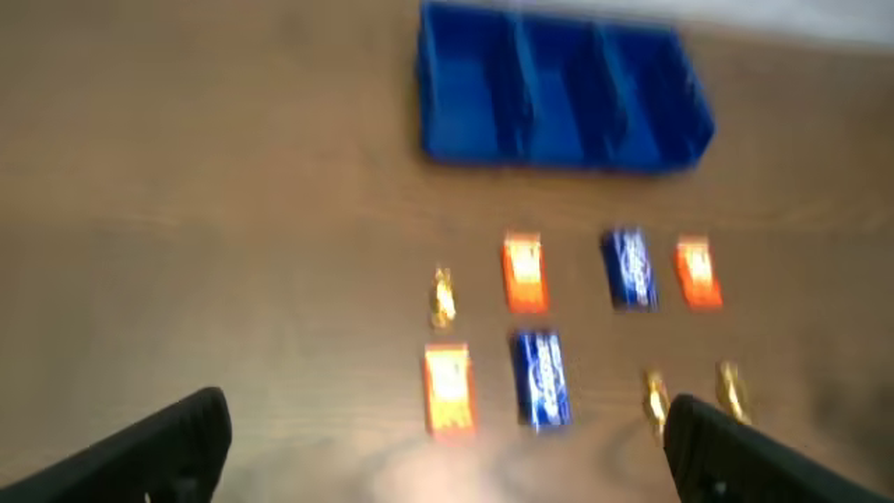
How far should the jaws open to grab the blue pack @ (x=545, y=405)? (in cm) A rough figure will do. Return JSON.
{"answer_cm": 4}

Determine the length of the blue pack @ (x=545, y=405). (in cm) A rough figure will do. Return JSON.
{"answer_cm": 8}

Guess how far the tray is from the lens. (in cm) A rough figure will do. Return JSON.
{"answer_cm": 54}

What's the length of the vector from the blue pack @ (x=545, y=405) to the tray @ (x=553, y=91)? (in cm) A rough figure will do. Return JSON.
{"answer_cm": 37}

